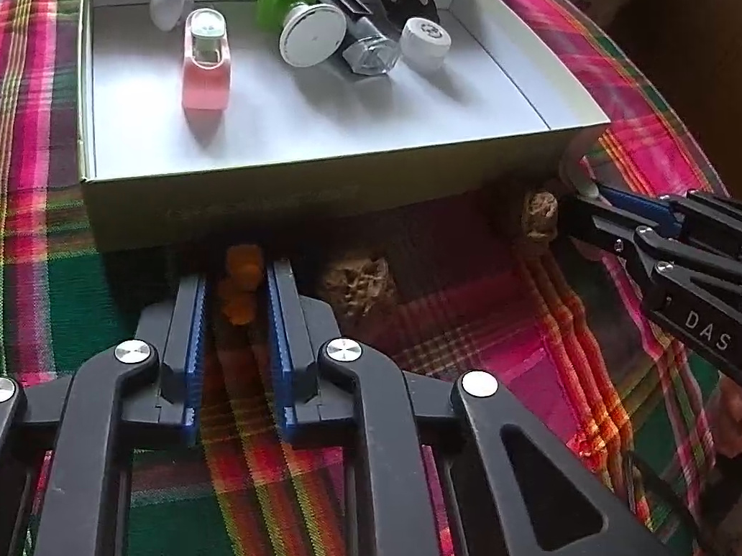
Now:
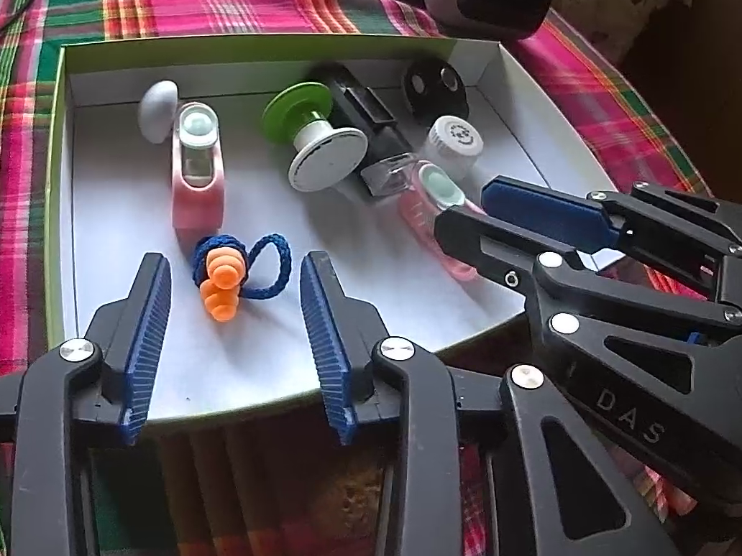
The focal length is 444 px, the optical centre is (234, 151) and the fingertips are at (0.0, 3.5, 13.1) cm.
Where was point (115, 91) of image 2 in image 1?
out of view
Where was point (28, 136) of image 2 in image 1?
[52, 27]
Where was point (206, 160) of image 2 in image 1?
[215, 48]
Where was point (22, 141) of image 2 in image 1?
[47, 31]
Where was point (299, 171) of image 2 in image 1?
[287, 42]
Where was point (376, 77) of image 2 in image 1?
out of view
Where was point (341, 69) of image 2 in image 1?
out of view
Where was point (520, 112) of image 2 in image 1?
[487, 24]
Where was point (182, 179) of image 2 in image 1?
[193, 59]
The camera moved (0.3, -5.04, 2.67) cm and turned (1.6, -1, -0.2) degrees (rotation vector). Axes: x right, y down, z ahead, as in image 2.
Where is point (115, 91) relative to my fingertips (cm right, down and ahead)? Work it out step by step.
In image 1: out of view, so can't triangulate
Depth by eye ≈ 19.4 cm
Right of the camera ≈ -5.4 cm
Down from the camera ≈ -2.7 cm
Offset = (right, down, depth) − fingertips = (-5.4, -2.7, 19.4) − (0.0, 3.5, 13.1) = (-5.4, -6.2, 6.3) cm
Between the fingers? no
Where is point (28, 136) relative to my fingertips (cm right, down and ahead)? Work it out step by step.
In image 1: (52, 27)
Lens distortion: too large to triangulate
Depth by eye ≈ 18.3 cm
Right of the camera ≈ -9.2 cm
Down from the camera ≈ -0.7 cm
Offset = (right, down, depth) − fingertips = (-9.2, -0.7, 18.3) − (0.0, 3.5, 13.1) = (-9.2, -4.2, 5.2) cm
Between the fingers? no
